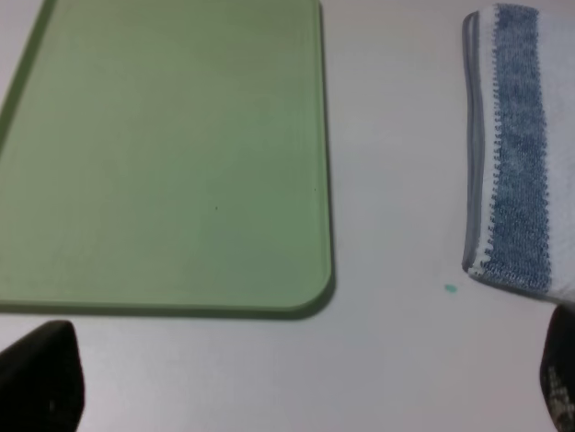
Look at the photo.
* **camera-to-tray near <166, 150> distance (cm):** 45.1
* **the spot at <254, 156> depth (cm):** 45.3
* **Distance (the tray near <166, 150>, the spot at <260, 268>) (cm):** 13.1
* **the spot at <304, 294>–the spot at <11, 85> distance (cm):** 30.9
* **less depth (the spot at <437, 334> vs the spot at <11, 85>):** spot at <437, 334>
* **the spot at <96, 57> z-depth (cm):** 50.4
* **the spot at <304, 294> depth estimate (cm):** 38.8
* **camera-to-spot at <451, 99> distance (cm):** 50.2
